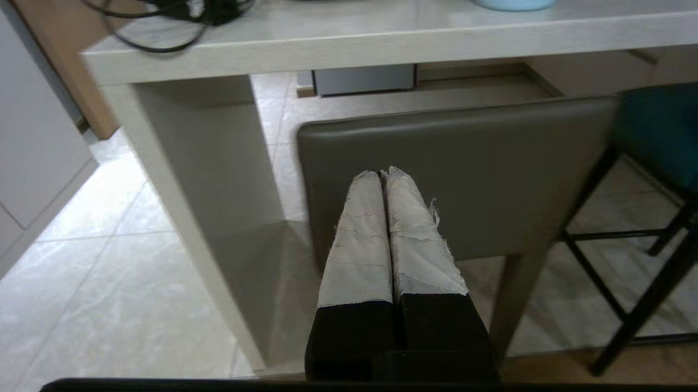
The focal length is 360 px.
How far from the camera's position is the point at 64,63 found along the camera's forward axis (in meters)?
1.792

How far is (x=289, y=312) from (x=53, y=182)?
1.274m

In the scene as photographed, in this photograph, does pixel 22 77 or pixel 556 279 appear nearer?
pixel 556 279

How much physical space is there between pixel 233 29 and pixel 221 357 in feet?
2.982

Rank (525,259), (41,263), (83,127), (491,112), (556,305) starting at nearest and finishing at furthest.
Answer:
(491,112) < (525,259) < (556,305) < (41,263) < (83,127)

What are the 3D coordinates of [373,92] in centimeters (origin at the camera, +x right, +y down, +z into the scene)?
(16.0, -70.1, 230.8)

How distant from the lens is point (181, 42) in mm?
448

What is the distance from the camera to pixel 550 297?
1.118m

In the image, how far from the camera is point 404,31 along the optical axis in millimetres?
440

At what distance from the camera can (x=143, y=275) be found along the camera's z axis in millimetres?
1277

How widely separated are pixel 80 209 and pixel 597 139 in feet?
6.230

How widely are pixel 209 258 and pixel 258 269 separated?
0.323 m

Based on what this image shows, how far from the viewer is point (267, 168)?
1174mm

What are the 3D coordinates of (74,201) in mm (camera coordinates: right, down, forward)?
(-1269, 4, 1634)

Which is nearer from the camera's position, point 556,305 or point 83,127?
point 556,305

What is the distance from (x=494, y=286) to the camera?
1.161 meters

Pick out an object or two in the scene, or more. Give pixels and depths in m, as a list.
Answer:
- grey backrest (490, 163): 0.443 m

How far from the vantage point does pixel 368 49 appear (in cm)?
44.6
